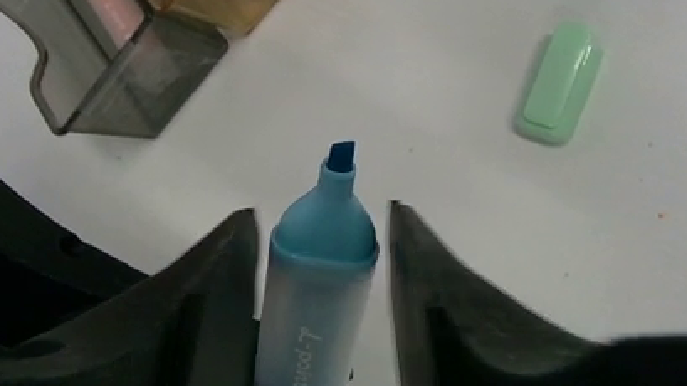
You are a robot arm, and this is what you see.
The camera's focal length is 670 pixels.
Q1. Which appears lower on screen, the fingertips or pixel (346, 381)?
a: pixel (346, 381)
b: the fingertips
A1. a: pixel (346, 381)

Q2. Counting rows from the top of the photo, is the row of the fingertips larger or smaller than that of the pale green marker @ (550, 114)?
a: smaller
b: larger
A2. b: larger

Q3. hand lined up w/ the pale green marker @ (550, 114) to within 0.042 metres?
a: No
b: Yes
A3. a: No

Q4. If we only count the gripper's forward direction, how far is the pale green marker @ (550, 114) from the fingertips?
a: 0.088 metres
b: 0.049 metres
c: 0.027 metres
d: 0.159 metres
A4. a: 0.088 metres

